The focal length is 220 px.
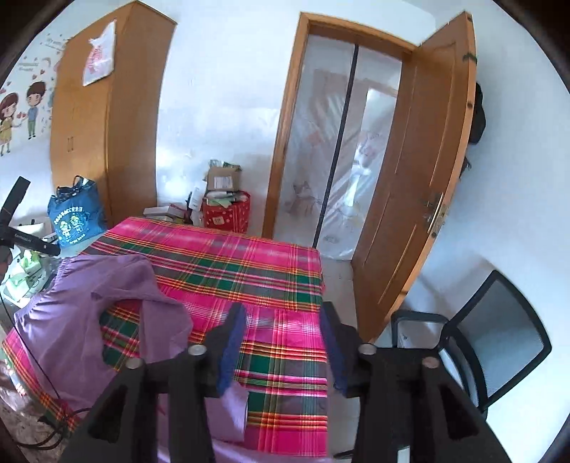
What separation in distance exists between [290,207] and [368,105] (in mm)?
1103

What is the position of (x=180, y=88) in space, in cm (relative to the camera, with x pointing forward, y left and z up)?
(114.6, 74.5, 117.0)

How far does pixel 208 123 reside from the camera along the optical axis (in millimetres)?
1286

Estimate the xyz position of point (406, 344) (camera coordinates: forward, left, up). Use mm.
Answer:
(1070, -747, -573)

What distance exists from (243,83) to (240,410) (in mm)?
1618

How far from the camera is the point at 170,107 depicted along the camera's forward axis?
1.220m

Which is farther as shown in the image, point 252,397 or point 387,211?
point 387,211

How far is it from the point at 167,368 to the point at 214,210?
133.8 centimetres

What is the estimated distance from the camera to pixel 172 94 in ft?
3.821

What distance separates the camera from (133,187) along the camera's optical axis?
125.2 centimetres

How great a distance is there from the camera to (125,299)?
40.5 cm

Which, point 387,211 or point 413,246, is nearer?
point 413,246

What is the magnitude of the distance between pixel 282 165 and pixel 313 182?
38.7cm

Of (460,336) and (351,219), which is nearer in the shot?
(460,336)

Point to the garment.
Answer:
(71, 313)

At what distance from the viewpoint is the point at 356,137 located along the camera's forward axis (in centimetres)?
151.2

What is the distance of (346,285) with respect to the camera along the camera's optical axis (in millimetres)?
1742

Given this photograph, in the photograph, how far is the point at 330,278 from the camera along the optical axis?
5.874 feet
